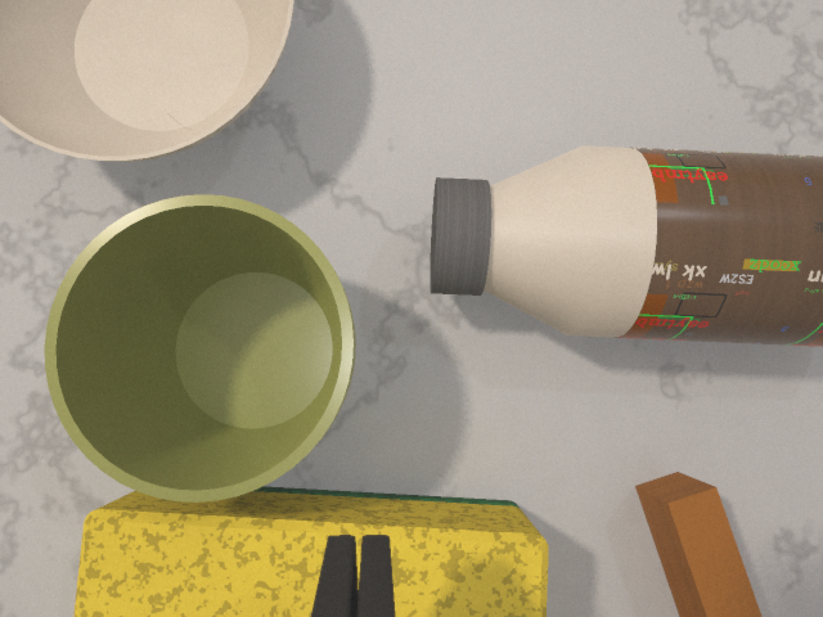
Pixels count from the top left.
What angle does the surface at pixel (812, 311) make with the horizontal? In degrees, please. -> 45°
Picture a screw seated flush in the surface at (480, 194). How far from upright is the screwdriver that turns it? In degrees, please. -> 33°
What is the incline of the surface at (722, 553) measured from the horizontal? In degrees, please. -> 0°
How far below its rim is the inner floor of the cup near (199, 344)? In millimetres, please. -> 47 mm
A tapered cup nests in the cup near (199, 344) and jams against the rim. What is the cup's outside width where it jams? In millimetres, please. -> 61 mm
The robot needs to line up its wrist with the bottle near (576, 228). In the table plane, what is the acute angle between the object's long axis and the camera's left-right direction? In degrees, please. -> 2°
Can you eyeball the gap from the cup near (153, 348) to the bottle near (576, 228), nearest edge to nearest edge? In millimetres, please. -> 21 mm
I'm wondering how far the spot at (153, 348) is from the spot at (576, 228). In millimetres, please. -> 116 mm
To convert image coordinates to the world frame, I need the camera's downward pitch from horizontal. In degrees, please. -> 85°
